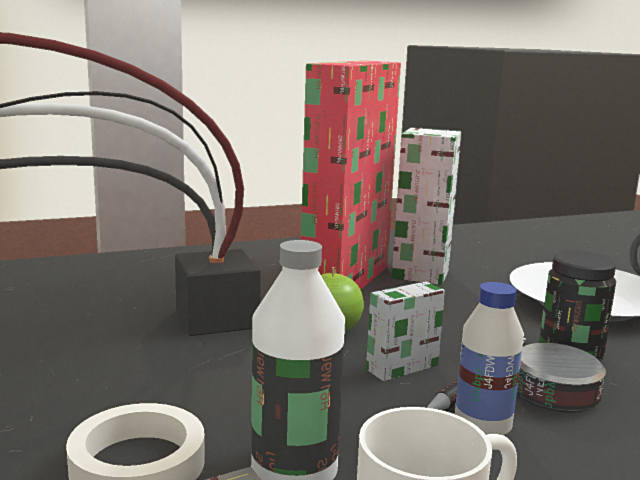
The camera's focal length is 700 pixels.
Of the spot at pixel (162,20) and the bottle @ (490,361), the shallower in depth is the bottle @ (490,361).
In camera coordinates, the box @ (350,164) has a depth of 84.2 cm.
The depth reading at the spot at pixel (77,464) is 50.7 cm.
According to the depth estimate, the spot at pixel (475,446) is 46.3 cm from the camera.
